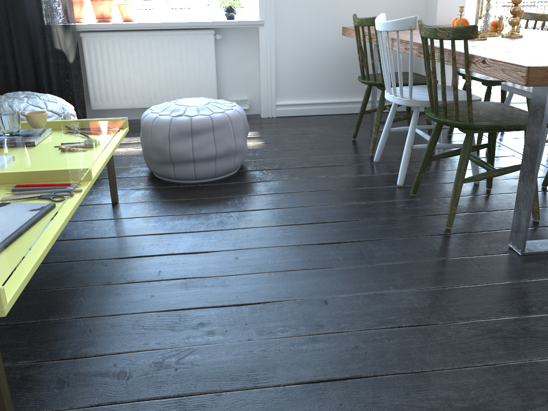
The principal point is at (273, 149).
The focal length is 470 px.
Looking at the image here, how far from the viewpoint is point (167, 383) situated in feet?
3.90

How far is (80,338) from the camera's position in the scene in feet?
4.45

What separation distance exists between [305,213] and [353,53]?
6.73 feet

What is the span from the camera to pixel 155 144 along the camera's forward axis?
2.43 meters

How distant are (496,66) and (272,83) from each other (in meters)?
2.32

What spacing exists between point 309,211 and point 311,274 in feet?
1.69

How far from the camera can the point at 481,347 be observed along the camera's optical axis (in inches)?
51.1

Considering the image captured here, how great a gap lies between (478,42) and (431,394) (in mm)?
1677

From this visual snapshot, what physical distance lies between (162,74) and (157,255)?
2.18m

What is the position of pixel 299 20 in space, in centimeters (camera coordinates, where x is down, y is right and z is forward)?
(-101, 20, 367)

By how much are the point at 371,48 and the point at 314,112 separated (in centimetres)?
120

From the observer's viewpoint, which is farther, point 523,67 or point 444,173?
point 444,173

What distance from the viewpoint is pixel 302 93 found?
152 inches

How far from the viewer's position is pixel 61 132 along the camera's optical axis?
890cm

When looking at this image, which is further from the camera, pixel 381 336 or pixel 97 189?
pixel 97 189

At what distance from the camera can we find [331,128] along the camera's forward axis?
11.5 ft

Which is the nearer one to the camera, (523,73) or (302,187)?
(523,73)

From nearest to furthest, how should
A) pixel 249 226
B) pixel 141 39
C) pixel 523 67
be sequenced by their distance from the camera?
pixel 523 67
pixel 249 226
pixel 141 39

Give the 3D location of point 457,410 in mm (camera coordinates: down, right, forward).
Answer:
(612, 430, 1102)

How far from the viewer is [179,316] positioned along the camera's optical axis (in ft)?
4.75

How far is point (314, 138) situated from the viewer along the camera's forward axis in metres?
3.25

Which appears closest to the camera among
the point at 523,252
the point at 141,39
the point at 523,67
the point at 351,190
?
the point at 523,67

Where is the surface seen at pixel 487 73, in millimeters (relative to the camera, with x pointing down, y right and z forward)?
(-267, 746, 1649)
